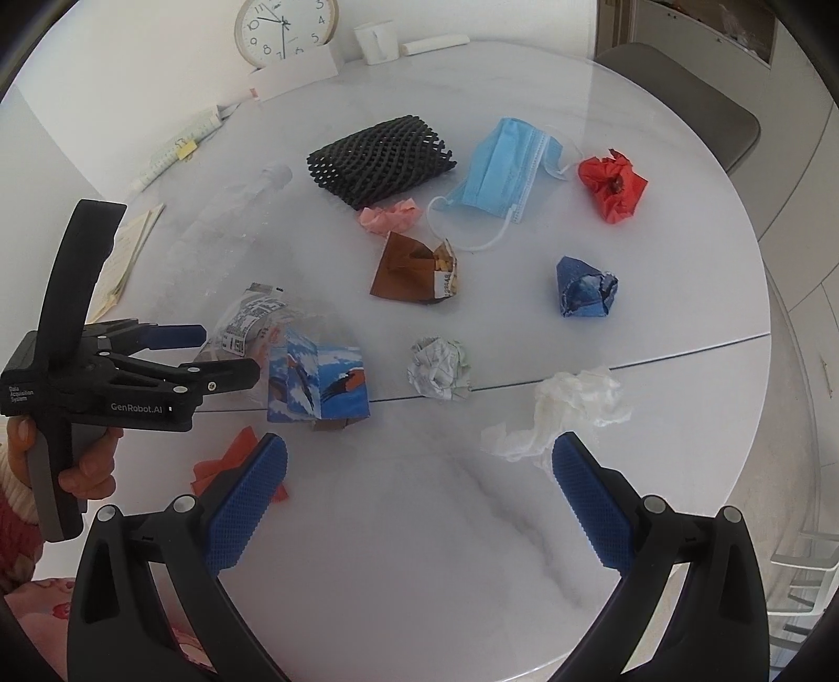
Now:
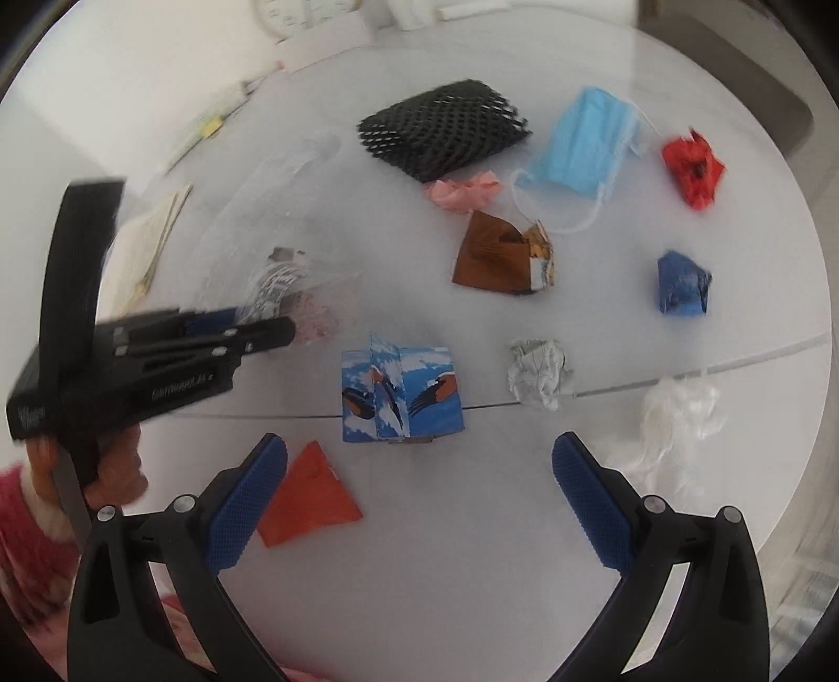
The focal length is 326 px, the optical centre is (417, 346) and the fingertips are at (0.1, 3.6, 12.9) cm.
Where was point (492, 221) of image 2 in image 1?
[406, 241]
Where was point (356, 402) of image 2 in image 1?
[279, 388]
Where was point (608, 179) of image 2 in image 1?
[520, 200]
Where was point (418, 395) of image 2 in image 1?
[330, 384]
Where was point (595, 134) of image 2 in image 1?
[509, 159]
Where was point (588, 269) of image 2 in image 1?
[493, 280]
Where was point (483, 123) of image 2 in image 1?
[411, 155]
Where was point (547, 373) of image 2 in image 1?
[439, 365]
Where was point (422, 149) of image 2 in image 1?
[354, 180]
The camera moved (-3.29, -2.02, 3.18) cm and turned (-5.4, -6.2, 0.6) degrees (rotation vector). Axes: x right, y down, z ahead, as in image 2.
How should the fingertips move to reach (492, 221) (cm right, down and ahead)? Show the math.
In image 1: (406, 241)
Lens distortion: too large to triangulate
Depth ≈ 19.7 cm
Right of the camera ≈ 4.9 cm
Down from the camera ≈ -8.1 cm
From the fingertips = (right, down, depth) - fingertips = (4.9, -8.1, 19.7) - (0.1, 3.6, 12.9) = (4.8, -11.7, 6.8) cm
Between the fingers? no
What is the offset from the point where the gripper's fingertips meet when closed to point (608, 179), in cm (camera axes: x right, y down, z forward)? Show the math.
In image 1: (520, 200)
Lens distortion: too large to triangulate
Depth ≈ 18.9 cm
Right of the camera ≈ 14.3 cm
Down from the camera ≈ -12.5 cm
From the fingertips = (right, down, depth) - fingertips = (14.3, -12.5, 18.9) - (0.1, 3.6, 12.9) = (14.2, -16.1, 6.0) cm
Between the fingers? no
